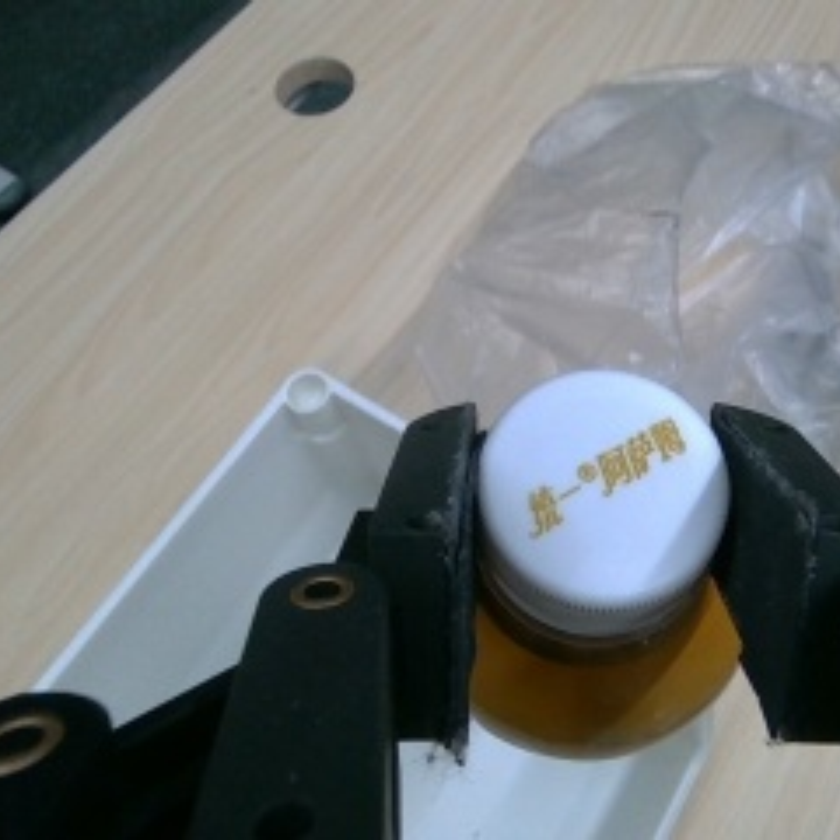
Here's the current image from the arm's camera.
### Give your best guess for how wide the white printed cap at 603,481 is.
about 3.0cm

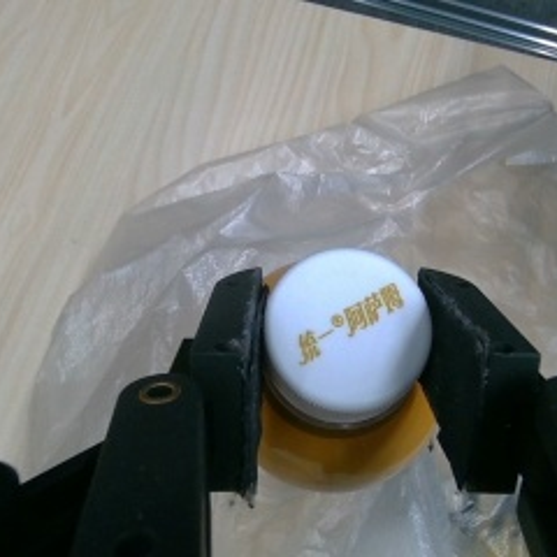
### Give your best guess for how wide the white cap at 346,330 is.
about 3.0cm

